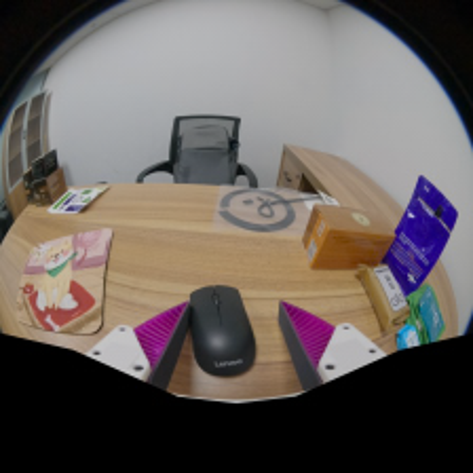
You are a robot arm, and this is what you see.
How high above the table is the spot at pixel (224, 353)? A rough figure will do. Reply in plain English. The spot at pixel (224, 353) is 4 cm above the table.
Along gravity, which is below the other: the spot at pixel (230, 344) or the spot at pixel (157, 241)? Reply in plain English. The one that's lower is the spot at pixel (157, 241).
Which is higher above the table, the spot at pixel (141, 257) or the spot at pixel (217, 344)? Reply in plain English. The one that's higher is the spot at pixel (217, 344).
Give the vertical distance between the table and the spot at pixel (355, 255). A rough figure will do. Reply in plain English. Measured up from the table, the spot at pixel (355, 255) is at 3 cm.
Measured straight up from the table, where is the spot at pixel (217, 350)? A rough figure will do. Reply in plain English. Relative to the table, the height of the spot at pixel (217, 350) is 4 cm.
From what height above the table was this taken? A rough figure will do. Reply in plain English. The lens's height over the table is 19 cm.
